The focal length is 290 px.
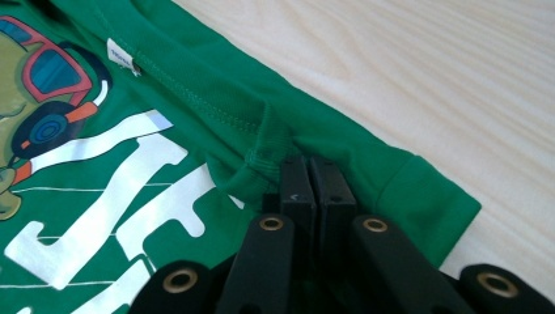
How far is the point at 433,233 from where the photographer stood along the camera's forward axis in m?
0.087

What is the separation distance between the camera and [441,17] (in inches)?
6.23

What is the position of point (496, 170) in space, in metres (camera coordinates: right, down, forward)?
(0.093, 0.006, 0.120)

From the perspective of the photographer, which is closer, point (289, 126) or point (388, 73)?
point (289, 126)

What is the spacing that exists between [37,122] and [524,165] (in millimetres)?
198

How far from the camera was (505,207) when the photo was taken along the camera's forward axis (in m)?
0.113

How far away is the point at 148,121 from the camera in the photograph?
11.0cm

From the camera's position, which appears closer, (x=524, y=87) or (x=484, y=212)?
(x=484, y=212)

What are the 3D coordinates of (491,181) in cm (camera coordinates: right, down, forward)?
(9.0, 1.0, 11.8)

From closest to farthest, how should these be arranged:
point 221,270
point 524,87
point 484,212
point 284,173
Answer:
point 221,270
point 284,173
point 484,212
point 524,87

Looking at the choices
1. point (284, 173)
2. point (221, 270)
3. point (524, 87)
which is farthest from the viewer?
point (524, 87)

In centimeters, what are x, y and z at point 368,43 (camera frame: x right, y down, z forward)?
(4.8, -5.9, 14.9)

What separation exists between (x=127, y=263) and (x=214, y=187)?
0.034 metres

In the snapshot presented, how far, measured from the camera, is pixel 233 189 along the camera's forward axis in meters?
0.093

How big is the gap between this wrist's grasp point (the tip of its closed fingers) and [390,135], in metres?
0.047

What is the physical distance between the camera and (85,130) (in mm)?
106

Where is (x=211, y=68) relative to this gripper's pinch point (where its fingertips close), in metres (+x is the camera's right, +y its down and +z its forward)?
(-0.036, -0.043, 0.004)

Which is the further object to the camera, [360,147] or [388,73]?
[388,73]

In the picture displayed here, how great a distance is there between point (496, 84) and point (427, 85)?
3.5cm

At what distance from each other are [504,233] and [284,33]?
0.134 meters

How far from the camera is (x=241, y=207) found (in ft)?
0.304

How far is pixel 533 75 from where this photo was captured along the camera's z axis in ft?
0.465

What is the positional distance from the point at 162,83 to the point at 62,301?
3.14 inches

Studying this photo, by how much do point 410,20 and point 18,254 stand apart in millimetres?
198

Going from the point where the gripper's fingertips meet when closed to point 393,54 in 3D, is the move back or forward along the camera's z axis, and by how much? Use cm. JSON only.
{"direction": "forward", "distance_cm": 3.4}

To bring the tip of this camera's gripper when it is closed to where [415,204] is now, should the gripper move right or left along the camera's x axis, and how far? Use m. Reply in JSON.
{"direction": "right", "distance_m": 0.035}

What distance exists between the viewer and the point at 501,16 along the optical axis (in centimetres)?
15.9
